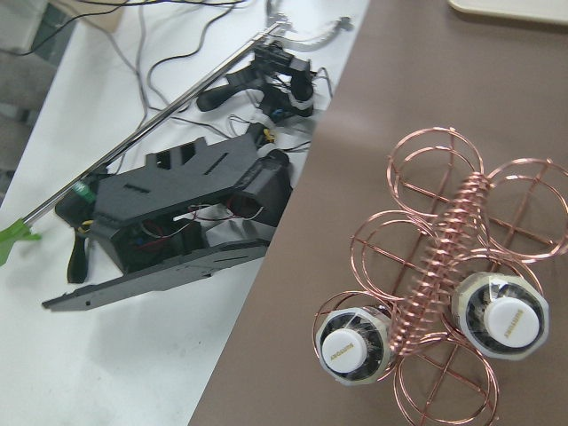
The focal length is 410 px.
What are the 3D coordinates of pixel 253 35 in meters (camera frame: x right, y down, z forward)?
(-0.049, -0.287, 0.657)

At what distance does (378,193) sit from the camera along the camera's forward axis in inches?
19.04

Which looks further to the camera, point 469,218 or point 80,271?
point 80,271

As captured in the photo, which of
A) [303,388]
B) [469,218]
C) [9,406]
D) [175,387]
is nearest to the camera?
[469,218]

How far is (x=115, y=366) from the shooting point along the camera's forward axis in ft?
2.319

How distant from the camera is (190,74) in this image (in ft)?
2.279

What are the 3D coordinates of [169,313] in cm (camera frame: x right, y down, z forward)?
(-18.9, 16.2, 68.1)

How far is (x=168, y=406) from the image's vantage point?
665mm

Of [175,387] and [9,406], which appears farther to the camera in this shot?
[9,406]

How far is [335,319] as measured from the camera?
0.331 metres

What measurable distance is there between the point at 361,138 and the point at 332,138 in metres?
0.036

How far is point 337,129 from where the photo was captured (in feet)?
1.663

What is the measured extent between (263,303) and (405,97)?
0.303 meters

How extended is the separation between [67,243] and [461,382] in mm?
691

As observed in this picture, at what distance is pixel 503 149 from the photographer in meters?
0.443

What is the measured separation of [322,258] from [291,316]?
8.1 centimetres

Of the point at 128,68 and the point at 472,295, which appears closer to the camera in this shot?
the point at 472,295

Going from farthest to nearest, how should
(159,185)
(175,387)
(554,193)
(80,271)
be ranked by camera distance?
1. (80,271)
2. (175,387)
3. (159,185)
4. (554,193)

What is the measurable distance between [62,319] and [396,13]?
29.15 inches

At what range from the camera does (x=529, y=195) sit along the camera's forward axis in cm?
43.0

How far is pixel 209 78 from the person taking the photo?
0.650 meters

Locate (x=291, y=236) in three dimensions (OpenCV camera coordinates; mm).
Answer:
(9, 26, 514)

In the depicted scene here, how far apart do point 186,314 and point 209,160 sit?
274 millimetres
